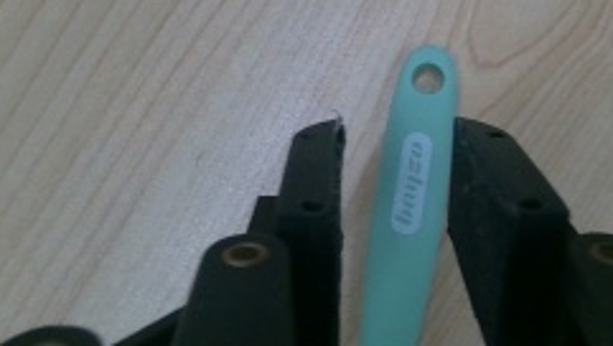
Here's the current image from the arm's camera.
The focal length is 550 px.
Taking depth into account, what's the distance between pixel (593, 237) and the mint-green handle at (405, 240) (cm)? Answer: 6.3
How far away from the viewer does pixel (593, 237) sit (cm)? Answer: 7.4
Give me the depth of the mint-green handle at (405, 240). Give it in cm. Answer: 13.4
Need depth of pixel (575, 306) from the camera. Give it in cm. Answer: 6.6
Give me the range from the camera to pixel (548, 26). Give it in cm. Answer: 13.7
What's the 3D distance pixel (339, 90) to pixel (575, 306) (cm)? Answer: 9.0
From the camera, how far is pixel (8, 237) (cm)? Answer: 15.7
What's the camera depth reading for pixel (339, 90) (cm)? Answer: 14.4
